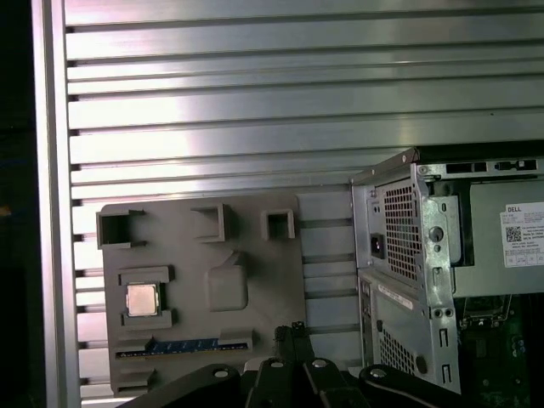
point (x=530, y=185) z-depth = 22.6cm.
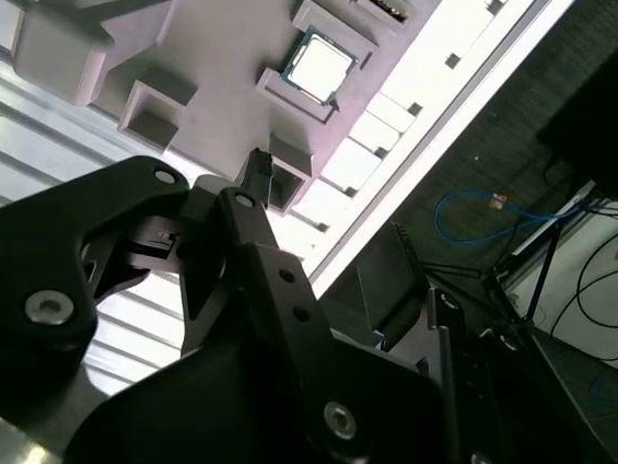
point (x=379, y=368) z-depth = 8.7cm.
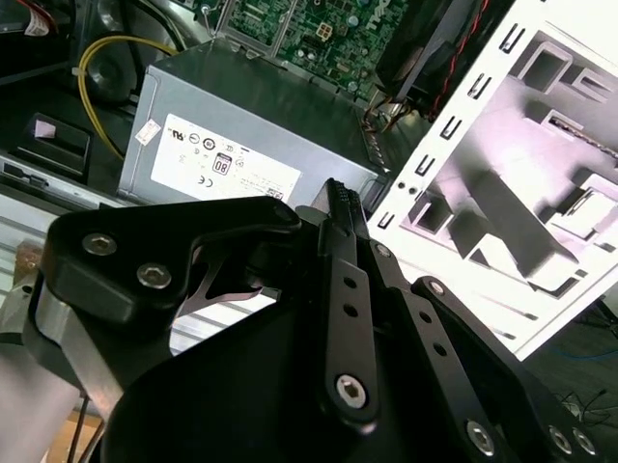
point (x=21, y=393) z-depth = 38.1cm.
